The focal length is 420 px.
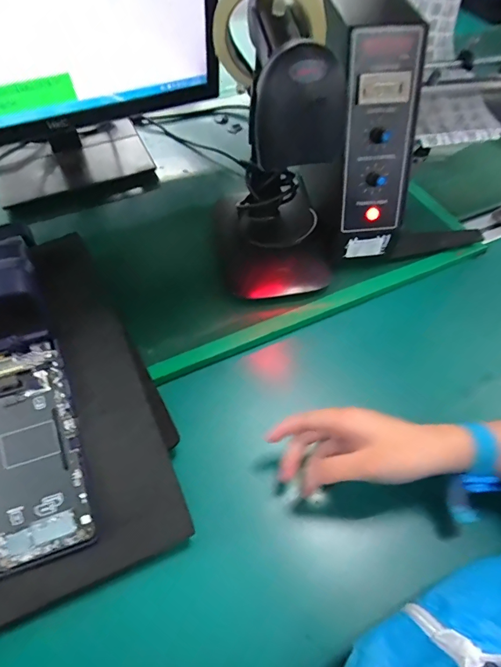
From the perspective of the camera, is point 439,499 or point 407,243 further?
point 407,243

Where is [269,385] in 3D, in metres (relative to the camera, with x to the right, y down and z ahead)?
(0.031, 0.086, 0.699)

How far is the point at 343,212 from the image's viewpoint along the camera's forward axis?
0.43 m

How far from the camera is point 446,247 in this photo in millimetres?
518

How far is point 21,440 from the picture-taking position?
0.32 m

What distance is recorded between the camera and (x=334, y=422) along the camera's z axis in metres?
0.32

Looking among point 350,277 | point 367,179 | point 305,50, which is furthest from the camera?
point 350,277

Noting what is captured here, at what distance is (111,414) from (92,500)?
0.06m

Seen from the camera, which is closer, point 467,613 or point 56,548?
point 467,613

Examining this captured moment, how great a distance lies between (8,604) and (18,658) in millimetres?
50

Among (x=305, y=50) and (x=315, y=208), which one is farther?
(x=315, y=208)

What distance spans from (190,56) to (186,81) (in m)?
0.04

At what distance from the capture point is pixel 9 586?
0.30 meters

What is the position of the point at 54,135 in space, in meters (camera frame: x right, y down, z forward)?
(-0.268, -0.271, 0.573)

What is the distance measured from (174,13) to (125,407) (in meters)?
0.45

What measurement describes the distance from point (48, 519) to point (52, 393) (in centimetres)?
9.2

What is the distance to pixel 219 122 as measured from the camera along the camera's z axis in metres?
0.68

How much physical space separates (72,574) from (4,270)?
231 millimetres

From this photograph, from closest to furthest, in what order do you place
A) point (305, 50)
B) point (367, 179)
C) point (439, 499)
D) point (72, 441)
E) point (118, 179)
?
1. point (305, 50)
2. point (72, 441)
3. point (439, 499)
4. point (367, 179)
5. point (118, 179)

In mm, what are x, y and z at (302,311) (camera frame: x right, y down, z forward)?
(58, -24, 461)

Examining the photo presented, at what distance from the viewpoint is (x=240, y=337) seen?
445 millimetres

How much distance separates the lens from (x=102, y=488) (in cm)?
31.9

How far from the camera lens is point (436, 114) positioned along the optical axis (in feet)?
1.39
